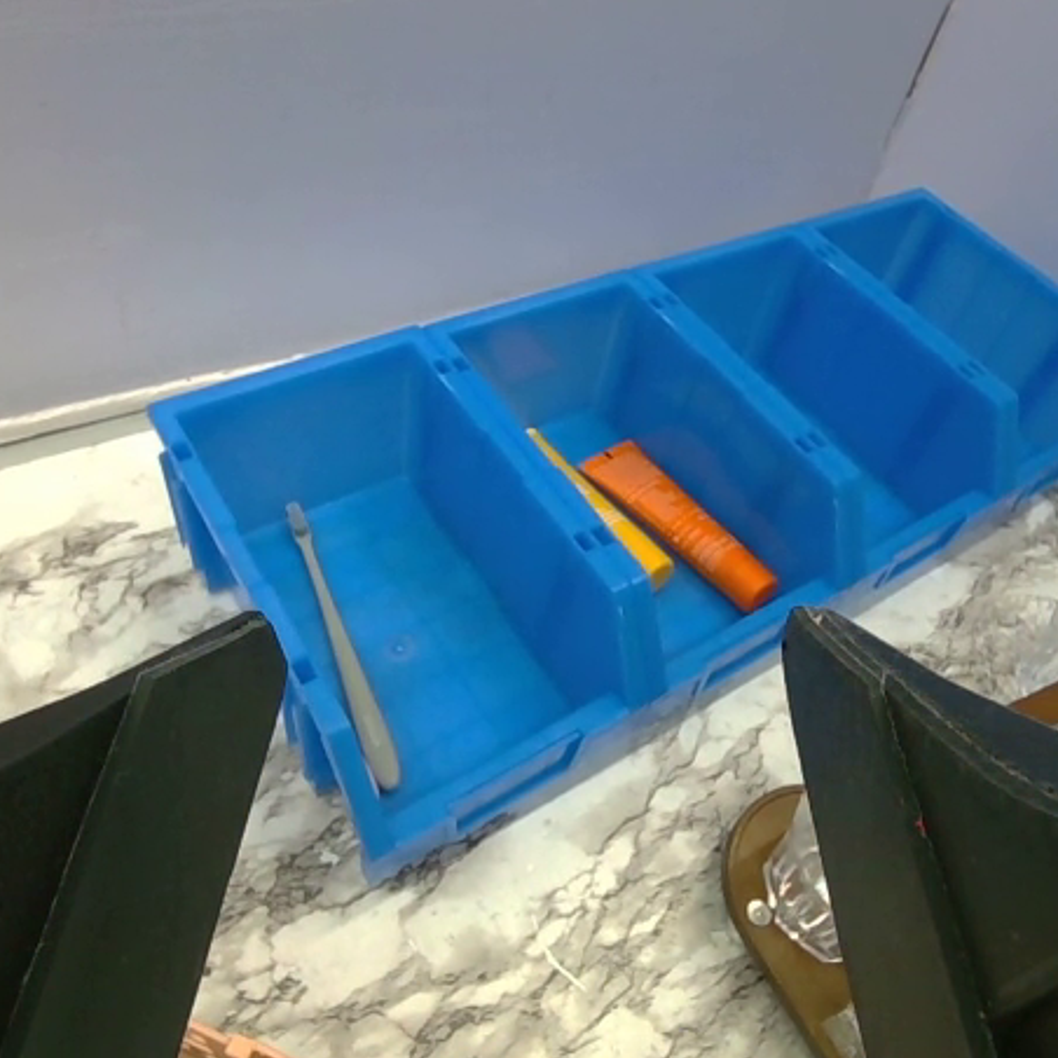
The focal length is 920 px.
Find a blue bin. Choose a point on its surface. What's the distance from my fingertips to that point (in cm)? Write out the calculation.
Where the fingertips would meet: pixel (530, 630), depth ≈ 14.9 cm
Blue bin: pixel (860, 380), depth ≈ 64.7 cm
Forward = object depth - fingertip depth = 64.7 - 14.9 = 49.8 cm
Right of the fingertips ≈ 20.8 cm
Down from the fingertips ≈ -11.4 cm
Distance = sqrt(forward^2 + right^2 + down^2) = sqrt(49.8^2 + 20.8^2 + (-11.4)^2) = 55.2 cm
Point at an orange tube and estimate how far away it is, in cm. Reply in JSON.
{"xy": [626, 473], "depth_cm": 60.6}
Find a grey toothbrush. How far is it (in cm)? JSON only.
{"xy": [371, 715], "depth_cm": 46.9}
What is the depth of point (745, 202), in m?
0.798
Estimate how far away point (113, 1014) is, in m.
0.095
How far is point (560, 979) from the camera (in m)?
0.416
